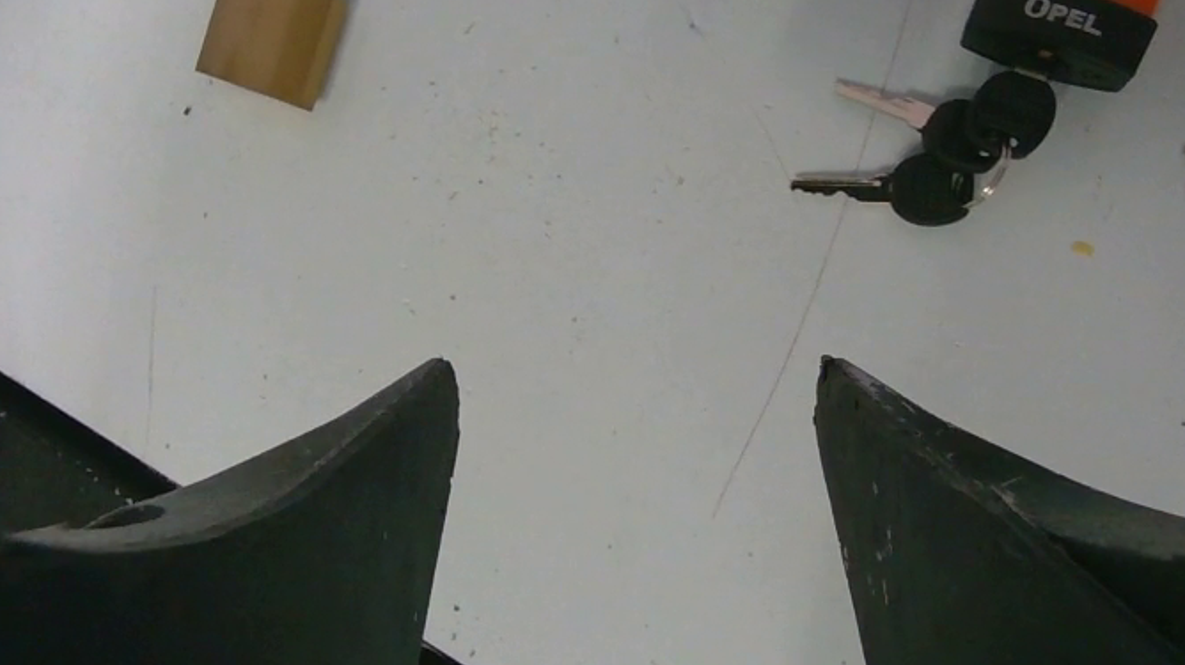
- Does the black-headed key at x=1012, y=114 measure less than 5 centimetres from side to side? Yes or no?
- yes
- Judging from the image, how far is the brass padlock at x=275, y=18 from the black-headed key at x=1012, y=114 in centimeters? No need to be exact. Write numbers in words.
- twenty-six centimetres
- Which sits in front relative to the camera, the black-headed key at x=1012, y=114 or the brass padlock at x=275, y=18?
- the black-headed key
